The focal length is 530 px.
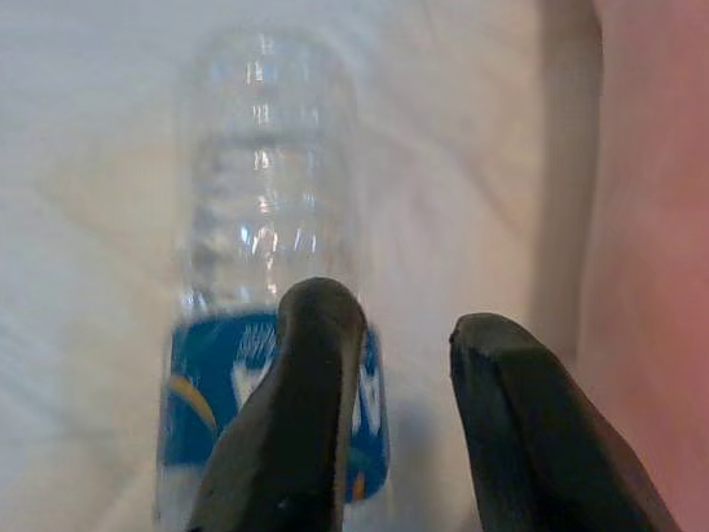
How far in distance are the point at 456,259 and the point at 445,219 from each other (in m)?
0.019

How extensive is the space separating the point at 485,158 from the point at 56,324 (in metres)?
0.173

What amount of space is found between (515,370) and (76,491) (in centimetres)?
12.9

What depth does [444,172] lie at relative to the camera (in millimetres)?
219

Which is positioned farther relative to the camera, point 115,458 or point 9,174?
point 9,174

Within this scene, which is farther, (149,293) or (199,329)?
(149,293)

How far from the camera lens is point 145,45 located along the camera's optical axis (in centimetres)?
23.6

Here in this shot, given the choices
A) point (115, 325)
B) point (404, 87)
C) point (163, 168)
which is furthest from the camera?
point (404, 87)

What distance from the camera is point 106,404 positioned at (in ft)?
0.508

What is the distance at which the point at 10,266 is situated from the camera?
175 mm

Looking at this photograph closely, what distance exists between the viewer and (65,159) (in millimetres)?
199

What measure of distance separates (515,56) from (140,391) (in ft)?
0.757

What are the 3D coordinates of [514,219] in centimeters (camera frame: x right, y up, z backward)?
(6.3, 1.8, -20.9)

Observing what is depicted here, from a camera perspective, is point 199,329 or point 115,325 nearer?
point 199,329

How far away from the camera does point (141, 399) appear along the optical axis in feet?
0.514

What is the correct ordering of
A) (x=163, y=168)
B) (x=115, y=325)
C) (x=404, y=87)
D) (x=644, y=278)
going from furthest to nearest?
(x=404, y=87), (x=163, y=168), (x=115, y=325), (x=644, y=278)

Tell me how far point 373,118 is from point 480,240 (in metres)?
0.072

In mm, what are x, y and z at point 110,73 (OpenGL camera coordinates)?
(-103, 81, -226)

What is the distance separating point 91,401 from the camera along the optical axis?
155 mm

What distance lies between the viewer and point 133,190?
19.3cm

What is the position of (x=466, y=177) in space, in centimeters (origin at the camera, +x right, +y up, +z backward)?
(4.6, 3.6, -21.9)

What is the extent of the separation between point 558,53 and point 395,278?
0.165 meters

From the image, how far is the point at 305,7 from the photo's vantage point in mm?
269
